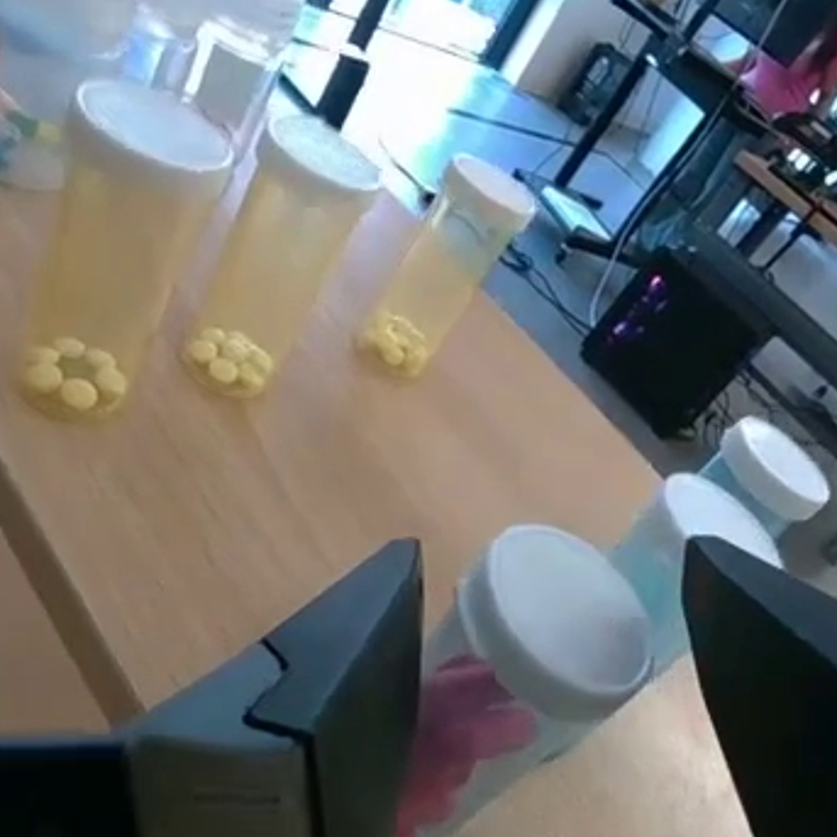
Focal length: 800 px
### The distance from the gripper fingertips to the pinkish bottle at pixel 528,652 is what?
18 mm

